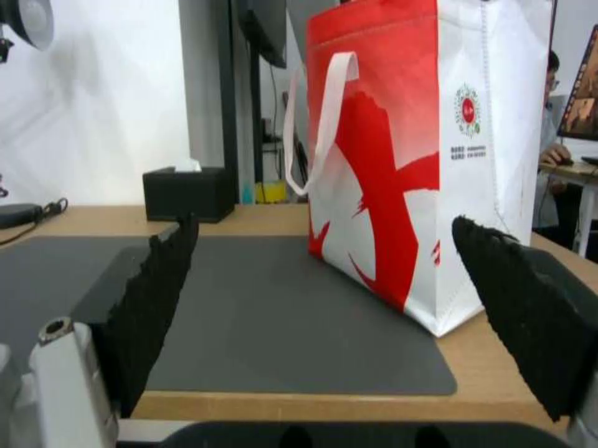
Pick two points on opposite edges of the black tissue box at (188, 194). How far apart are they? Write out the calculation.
Actual size ≈ 22.8 cm
Edge pixels: (144, 194), (234, 195)
Size in the image = sqrt((234 - 144)^2 + (195 - 194)^2) = 90 px
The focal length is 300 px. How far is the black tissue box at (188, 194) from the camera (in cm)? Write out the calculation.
Depth = focal length * actual size / size in the image = 300 * 22.8 / 90 = 76.0 cm
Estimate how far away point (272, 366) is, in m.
0.331
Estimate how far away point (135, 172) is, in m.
0.940
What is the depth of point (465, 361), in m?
0.332
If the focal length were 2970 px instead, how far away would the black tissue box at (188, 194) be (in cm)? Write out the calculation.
Depth = focal length * actual size / size in the image = 2970 * 22.8 / 90 = 752.4 cm
